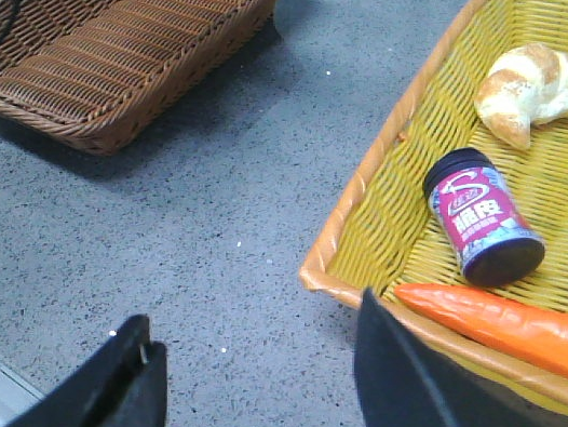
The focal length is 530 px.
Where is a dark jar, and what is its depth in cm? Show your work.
Position in the image: (498, 248)
Opposite edges: (440, 159), (517, 280)
Span in pixels = sqrt((517 - 440)^2 + (280 - 159)^2) = 143 px
Physical span: about 8.7 cm
Depth = focal length * physical span / span in pixels = 530 * 8.7 / 143 = 32.2 cm
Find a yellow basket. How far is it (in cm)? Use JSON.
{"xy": [382, 240], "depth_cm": 33.4}
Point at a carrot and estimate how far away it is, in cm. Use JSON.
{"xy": [550, 339], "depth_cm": 27.6}
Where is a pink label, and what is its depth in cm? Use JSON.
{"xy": [476, 205], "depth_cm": 32.2}
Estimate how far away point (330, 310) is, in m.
0.341
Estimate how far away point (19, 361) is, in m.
0.333
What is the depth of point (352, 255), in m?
0.309
